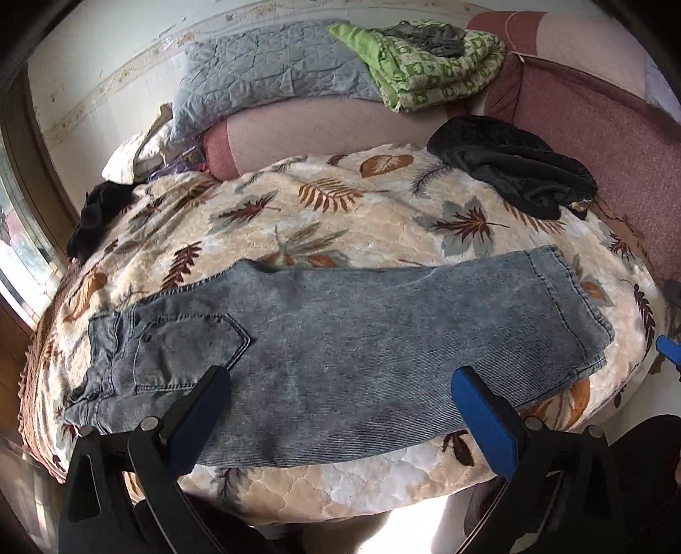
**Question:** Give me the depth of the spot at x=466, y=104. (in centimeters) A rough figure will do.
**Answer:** 60 cm.

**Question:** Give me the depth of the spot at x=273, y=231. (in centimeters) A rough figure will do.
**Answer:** 40 cm.

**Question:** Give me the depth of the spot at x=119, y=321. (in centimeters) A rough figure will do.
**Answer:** 26 cm.

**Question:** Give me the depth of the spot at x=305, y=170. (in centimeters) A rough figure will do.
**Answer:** 56 cm.

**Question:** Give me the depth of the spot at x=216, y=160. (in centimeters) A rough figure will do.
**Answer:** 62 cm.

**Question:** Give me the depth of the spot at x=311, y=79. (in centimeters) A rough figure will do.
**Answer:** 50 cm.

